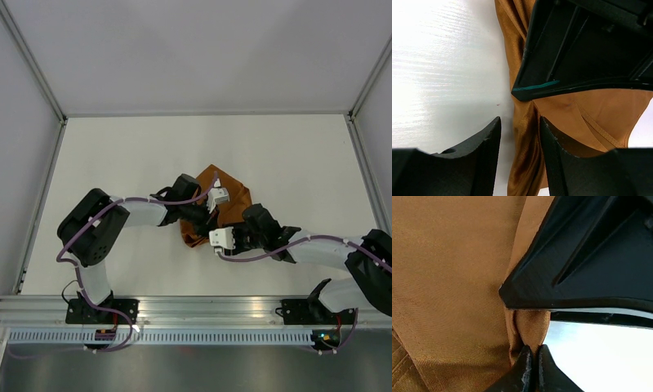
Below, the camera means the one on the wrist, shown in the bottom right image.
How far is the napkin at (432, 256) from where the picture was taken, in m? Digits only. 0.155
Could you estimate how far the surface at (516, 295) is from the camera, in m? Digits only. 0.132
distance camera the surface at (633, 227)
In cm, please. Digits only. 9.7
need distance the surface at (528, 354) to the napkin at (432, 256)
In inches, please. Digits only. 3.1
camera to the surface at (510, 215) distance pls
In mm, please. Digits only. 174
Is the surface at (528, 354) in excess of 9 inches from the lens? no
